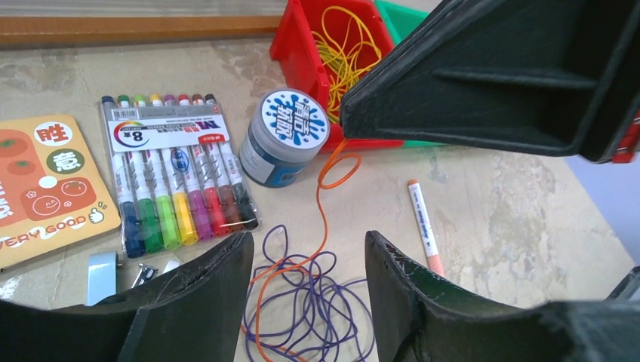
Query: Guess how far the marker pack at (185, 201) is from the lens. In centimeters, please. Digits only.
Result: 25.8
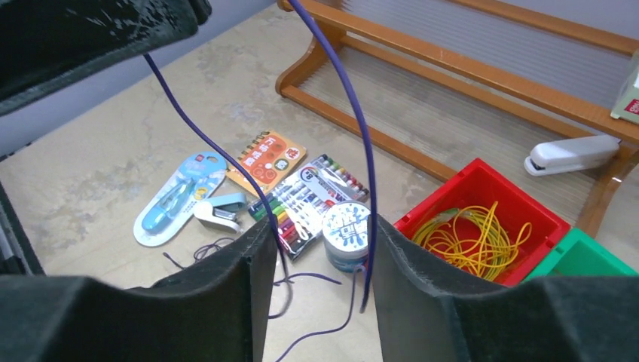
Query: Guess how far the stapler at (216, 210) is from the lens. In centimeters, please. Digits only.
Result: 44.0
